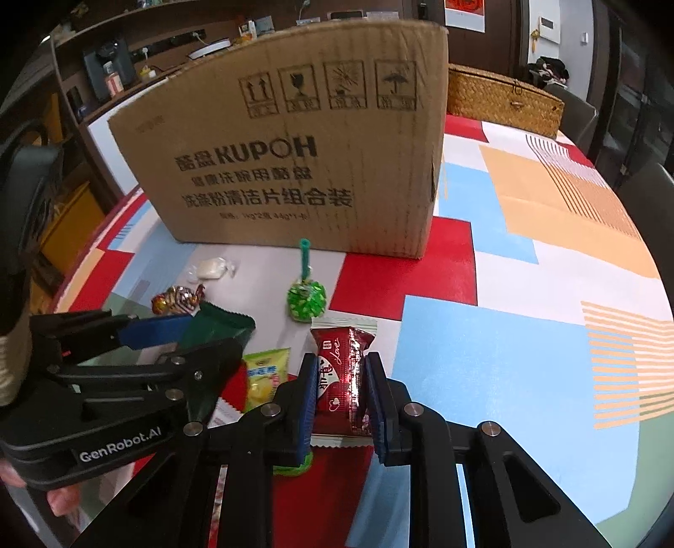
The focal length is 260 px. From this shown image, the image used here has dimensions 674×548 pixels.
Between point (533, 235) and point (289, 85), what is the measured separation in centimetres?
22.4

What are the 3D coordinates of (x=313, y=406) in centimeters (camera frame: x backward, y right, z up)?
(-9.2, -1.0, -4.4)

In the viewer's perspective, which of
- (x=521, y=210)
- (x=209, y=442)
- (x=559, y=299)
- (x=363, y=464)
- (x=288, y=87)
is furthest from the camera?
(x=521, y=210)

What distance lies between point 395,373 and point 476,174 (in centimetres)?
23.7

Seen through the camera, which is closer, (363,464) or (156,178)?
(363,464)

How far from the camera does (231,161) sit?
132 millimetres

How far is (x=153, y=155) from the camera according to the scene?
13.1cm

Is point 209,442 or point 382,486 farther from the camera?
point 382,486

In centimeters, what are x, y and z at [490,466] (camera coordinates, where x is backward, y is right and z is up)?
(-4.8, 3.9, -4.6)

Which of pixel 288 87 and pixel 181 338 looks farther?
pixel 181 338

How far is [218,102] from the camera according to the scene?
9.8cm

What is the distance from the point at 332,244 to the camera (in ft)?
0.601

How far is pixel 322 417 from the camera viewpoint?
0.096m

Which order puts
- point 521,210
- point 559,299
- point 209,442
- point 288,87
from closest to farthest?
point 209,442, point 288,87, point 559,299, point 521,210

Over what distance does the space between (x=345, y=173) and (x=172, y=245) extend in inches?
8.08

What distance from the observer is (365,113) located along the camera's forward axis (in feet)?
0.317

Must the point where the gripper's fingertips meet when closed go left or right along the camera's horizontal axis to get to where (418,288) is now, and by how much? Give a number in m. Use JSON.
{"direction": "right", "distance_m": 0.050}

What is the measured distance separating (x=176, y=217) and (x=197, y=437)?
0.653 ft

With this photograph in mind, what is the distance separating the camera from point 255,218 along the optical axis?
176 mm

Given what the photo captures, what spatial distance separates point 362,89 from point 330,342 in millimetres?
112

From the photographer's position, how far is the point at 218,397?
13.3 centimetres

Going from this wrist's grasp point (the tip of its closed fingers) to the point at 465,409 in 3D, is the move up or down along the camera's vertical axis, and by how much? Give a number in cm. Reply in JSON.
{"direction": "down", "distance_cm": 2.9}

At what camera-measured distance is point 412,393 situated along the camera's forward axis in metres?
0.131

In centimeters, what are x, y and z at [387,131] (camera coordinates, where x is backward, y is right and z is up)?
(-10.2, 2.1, 7.3)

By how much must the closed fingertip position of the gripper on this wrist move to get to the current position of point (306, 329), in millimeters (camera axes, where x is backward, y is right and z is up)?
(-31, -23, 12)

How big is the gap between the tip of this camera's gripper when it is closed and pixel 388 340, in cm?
3.5

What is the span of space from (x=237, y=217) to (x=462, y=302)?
0.557 ft
